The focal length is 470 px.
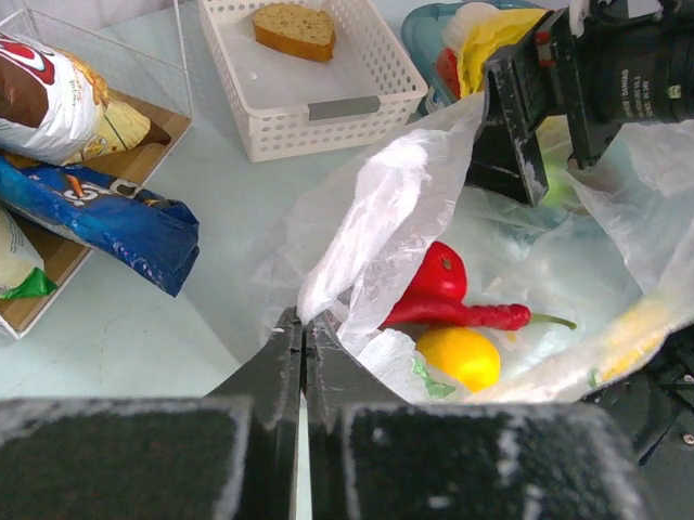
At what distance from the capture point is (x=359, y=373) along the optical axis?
0.09 m

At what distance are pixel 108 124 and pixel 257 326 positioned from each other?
0.24m

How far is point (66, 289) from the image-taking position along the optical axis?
40.8 centimetres

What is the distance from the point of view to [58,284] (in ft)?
1.31

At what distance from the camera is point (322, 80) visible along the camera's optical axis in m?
0.62

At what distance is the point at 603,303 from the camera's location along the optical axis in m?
0.51

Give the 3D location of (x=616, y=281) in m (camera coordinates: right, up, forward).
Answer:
(0.291, -0.023, 0.526)

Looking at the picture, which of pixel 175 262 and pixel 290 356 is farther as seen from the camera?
pixel 175 262

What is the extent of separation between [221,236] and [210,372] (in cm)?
14.2

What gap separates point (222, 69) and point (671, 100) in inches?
17.00

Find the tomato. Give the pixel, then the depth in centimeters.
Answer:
(439, 271), 41.9 centimeters

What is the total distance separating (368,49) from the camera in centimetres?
60.8

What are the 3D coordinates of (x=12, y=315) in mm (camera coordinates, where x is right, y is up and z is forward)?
(-286, -48, 375)

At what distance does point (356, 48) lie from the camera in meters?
0.64

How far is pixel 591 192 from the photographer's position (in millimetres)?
352

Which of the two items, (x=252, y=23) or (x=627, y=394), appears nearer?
(x=627, y=394)

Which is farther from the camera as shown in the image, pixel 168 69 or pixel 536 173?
pixel 168 69

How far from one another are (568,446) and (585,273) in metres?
0.55
